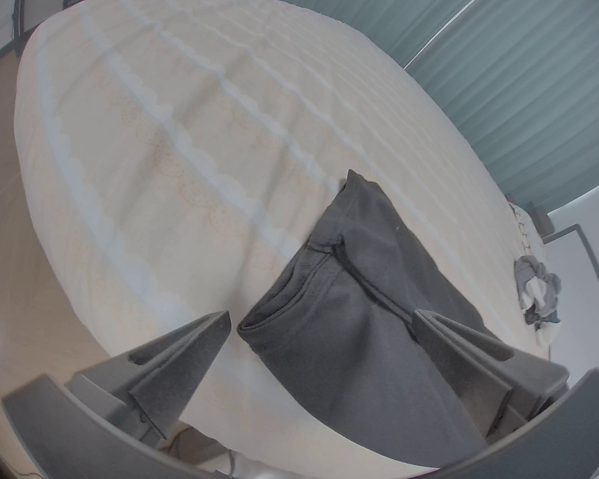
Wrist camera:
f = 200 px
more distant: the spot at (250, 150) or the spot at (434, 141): spot at (434, 141)
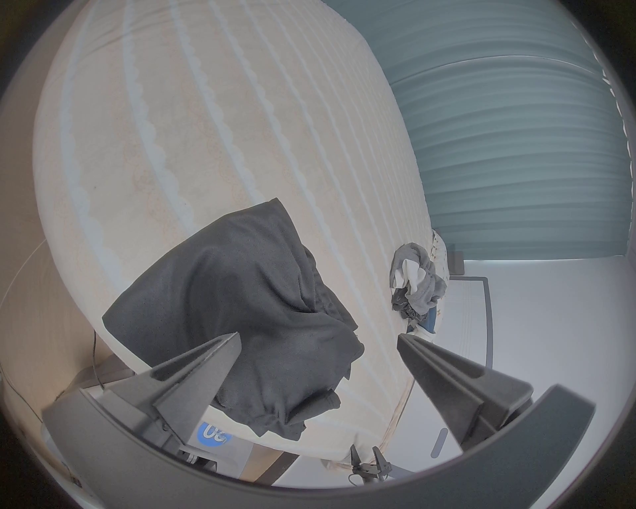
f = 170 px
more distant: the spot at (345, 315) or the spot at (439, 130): spot at (439, 130)
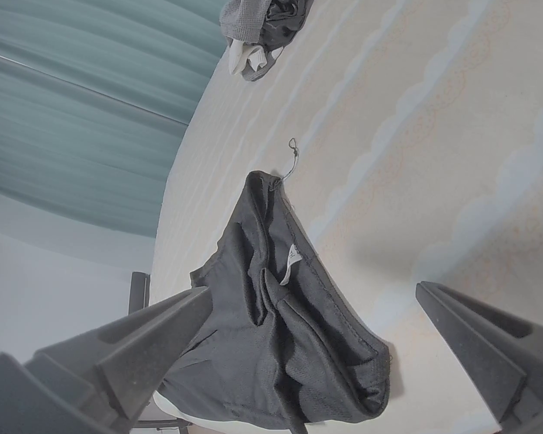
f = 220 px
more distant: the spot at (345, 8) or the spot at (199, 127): spot at (199, 127)
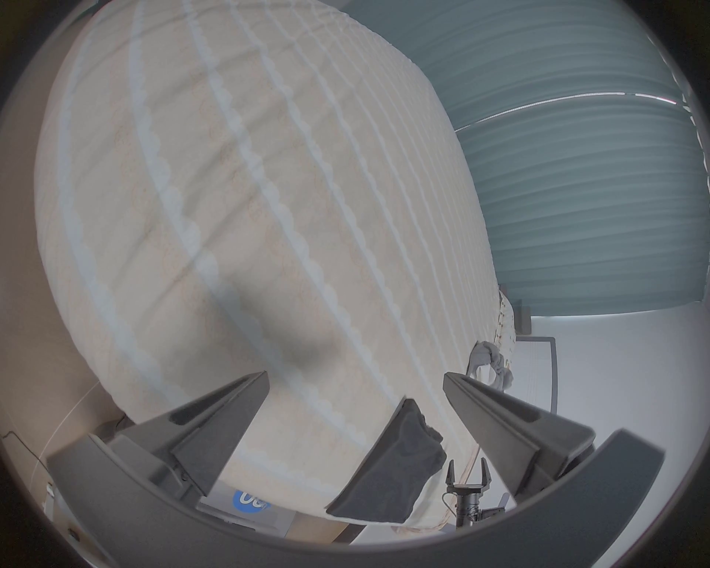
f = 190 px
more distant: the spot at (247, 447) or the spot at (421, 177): spot at (421, 177)
